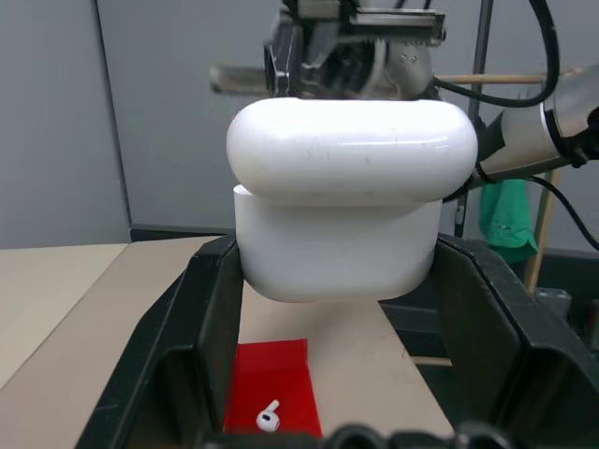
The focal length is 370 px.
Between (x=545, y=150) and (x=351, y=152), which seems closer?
(x=351, y=152)

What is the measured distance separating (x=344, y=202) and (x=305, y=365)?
1.006ft

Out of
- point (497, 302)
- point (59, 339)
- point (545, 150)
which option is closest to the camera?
point (497, 302)

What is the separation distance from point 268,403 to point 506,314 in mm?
289

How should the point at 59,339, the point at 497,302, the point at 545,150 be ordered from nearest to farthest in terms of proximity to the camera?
the point at 497,302, the point at 545,150, the point at 59,339

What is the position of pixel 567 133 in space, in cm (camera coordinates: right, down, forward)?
(21.3, -7.4, 29.0)

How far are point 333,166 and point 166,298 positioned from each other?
0.04 metres

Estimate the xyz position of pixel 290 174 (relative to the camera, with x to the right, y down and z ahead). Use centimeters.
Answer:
(-0.2, -1.0, 6.9)

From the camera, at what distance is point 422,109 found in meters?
0.07

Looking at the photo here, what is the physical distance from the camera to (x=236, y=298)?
8.9 cm

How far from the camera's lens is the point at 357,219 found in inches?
3.31

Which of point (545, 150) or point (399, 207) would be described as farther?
point (545, 150)

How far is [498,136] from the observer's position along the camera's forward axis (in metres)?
0.34

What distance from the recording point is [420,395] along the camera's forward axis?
308 mm

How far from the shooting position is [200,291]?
0.07 m

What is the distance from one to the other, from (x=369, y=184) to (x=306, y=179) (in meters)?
0.01

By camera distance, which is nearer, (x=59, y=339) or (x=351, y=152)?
(x=351, y=152)

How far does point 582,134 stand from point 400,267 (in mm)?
288

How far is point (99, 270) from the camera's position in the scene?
60.9cm

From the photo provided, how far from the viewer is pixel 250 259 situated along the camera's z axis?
0.295 ft

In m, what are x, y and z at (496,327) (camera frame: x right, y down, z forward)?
(0.034, 0.018, 0.063)

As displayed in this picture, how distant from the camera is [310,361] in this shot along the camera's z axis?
1.165 ft
